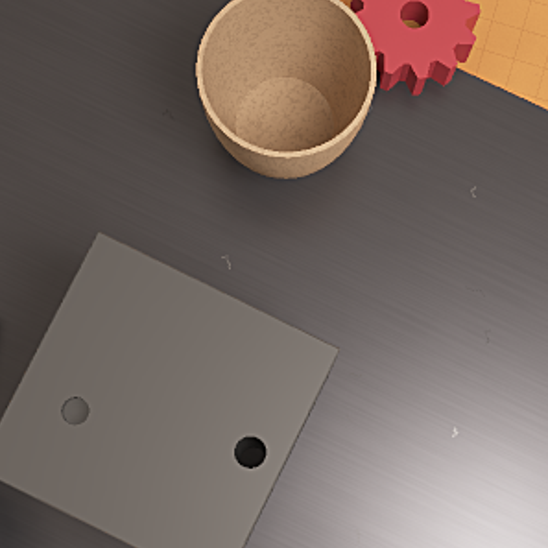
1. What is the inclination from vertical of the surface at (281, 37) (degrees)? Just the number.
11
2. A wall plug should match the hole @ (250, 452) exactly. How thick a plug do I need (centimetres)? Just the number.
1
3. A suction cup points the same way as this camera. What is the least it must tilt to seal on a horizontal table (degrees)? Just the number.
11
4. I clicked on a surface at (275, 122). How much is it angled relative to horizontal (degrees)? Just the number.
0
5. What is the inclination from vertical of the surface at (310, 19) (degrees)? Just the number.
5
